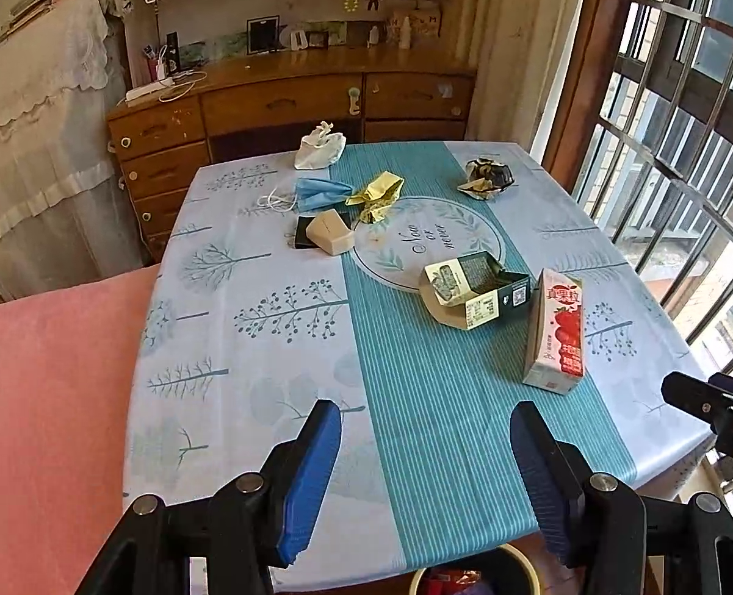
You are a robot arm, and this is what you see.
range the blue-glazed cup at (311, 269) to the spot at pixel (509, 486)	blue-glazed cup not found
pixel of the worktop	(286, 364)
